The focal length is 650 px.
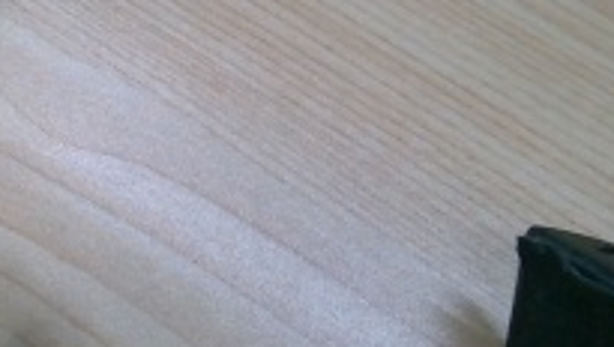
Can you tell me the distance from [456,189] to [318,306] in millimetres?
35

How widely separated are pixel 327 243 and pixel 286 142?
2.2 cm

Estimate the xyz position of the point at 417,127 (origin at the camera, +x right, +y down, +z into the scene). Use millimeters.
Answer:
(20, -9, 131)

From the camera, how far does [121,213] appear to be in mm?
111

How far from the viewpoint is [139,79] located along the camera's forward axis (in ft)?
0.41

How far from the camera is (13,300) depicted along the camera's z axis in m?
0.10

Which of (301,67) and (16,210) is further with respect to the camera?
(301,67)

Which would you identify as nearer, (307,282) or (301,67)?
(307,282)

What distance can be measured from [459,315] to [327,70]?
0.177 feet

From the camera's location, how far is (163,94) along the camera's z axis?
0.12 meters

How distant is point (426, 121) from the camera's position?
132mm

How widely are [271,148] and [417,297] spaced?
37mm

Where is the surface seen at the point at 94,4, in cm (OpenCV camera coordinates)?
(-4.5, -3.6, 13.5)

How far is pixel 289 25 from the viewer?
0.457 feet

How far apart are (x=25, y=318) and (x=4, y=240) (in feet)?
0.05

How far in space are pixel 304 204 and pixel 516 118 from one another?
0.05m

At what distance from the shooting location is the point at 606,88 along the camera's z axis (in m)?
0.14

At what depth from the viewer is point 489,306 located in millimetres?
114

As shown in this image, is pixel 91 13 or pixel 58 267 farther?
pixel 91 13

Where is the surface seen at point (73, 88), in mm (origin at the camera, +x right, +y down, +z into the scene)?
(-46, -17, 123)

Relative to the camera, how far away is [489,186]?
12.6cm
